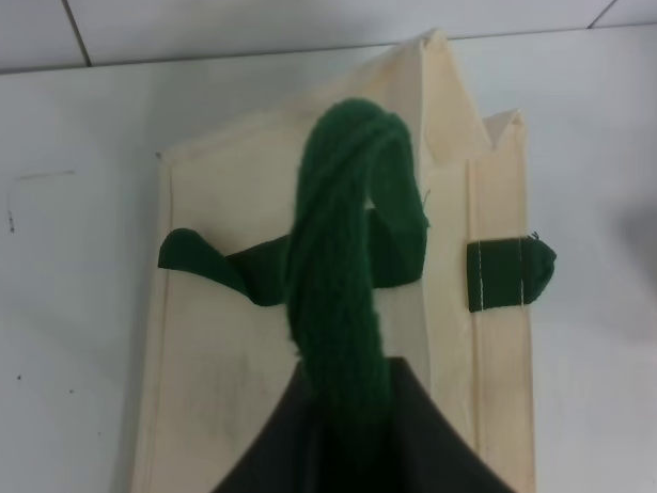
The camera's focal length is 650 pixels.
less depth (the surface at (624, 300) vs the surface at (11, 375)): the surface at (11, 375)
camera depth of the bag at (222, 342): 43 cm
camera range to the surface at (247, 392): 43 cm
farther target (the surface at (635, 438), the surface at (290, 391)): the surface at (635, 438)
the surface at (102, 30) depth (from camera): 44 cm
